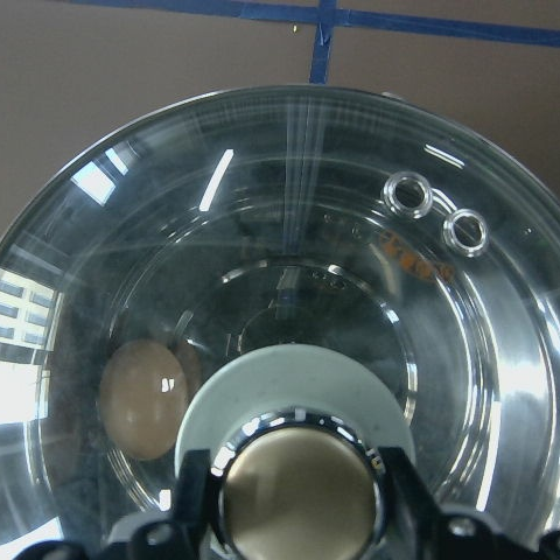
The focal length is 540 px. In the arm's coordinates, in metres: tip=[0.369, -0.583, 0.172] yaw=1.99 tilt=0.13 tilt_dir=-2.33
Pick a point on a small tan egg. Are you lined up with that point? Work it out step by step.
Small tan egg: pixel (145, 385)
Where the gripper would land: (293, 479)
Gap right in the picture ≈ -0.069 m
Gap up in the picture ≈ 0.012 m
Picture right, in the arm's axes = (cos(yaw), sin(yaw)) = (cos(1.99), sin(1.99)) = (-0.407, 0.913)
Picture up, in the arm's axes = (-sin(yaw), cos(yaw)) = (-0.913, -0.407)
Move = gap right · picture right + gap up · picture up = -0.069 · (-0.407, 0.913) + 0.012 · (-0.913, -0.407) = (0.017, -0.068) m
New position = tip + move = (0.369, -0.583) + (0.017, -0.068) = (0.386, -0.651) m
Distance to move = √(0.017² + (-0.068)²) = 0.070 m
Lined up (within 0.02 m)? 0.070 ≥ 0.02, so no
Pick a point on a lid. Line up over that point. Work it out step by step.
Lid: pixel (341, 221)
Where the gripper would land: (293, 479)
Gap right in the picture ≈ 0.027 m
Gap up in the picture ≈ 0.090 m
Picture right, in the arm's axes = (cos(yaw), sin(yaw)) = (cos(1.99), sin(1.99)) = (-0.407, 0.913)
Picture up, in the arm's axes = (-sin(yaw), cos(yaw)) = (-0.913, -0.407)
Move = gap right · picture right + gap up · picture up = 0.027 · (-0.407, 0.913) + 0.090 · (-0.913, -0.407) = (-0.093, -0.012) m
New position = tip + move = (0.369, -0.583) + (-0.093, -0.012) = (0.276, -0.595) m
Distance to move = √((-0.093)² + (-0.012)²) = 0.094 m
Lined up before moving (within 0.02 m)? 0.094 ≥ 0.02, so no
